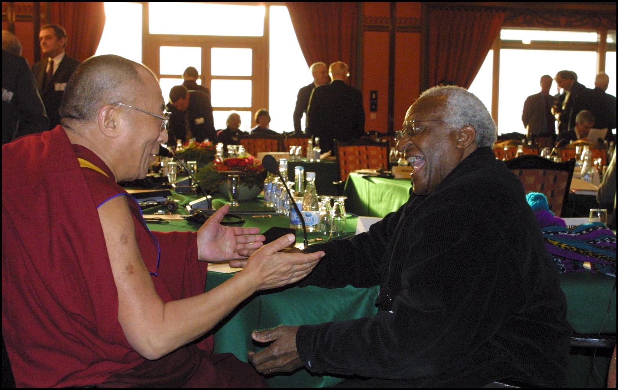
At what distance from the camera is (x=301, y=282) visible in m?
1.74

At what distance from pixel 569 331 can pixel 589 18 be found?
34.5ft

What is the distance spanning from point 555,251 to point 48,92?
451cm

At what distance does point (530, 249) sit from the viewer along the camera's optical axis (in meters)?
1.35

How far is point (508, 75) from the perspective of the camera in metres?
10.6

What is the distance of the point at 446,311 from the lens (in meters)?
1.24

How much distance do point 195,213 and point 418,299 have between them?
1511mm

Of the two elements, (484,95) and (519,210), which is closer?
(519,210)

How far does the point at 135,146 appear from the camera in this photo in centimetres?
138

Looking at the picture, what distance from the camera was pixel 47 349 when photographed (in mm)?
1163

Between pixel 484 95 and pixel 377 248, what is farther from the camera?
pixel 484 95

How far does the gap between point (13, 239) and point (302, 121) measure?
30.1 ft

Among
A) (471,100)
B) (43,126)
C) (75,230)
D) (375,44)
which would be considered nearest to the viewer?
(75,230)

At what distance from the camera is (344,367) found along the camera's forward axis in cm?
134

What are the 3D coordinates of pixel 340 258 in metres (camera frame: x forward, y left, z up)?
(1.83, -0.10, -0.19)

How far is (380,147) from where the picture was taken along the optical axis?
236 inches

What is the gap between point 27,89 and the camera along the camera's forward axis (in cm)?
379

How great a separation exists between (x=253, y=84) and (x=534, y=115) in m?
4.65

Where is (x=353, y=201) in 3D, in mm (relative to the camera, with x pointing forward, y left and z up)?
(5020, -374, -57)

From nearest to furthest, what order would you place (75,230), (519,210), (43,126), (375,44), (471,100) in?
(75,230) → (519,210) → (471,100) → (43,126) → (375,44)

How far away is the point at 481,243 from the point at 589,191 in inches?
111

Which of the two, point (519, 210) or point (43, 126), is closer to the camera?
point (519, 210)

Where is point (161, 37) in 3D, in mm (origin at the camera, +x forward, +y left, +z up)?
(9711, 2424, 2595)
